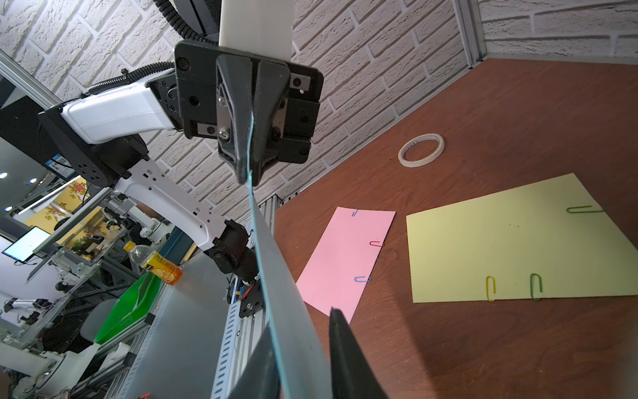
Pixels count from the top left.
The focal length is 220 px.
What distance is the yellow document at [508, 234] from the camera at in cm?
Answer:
28.5
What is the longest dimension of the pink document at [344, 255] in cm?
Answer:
20.4
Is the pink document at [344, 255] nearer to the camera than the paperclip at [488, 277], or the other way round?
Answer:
paperclip
